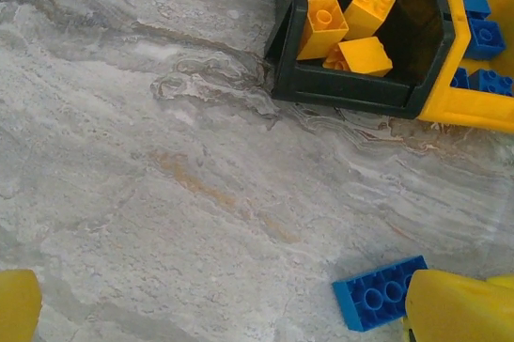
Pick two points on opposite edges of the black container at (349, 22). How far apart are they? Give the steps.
Physical size: about 12.6 cm
Opposite edges: (275, 22), (452, 22)
Size in the image = 452 - 275 = 177 px
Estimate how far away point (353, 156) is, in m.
0.301
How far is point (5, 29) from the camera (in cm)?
28.9
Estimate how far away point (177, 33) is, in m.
0.316
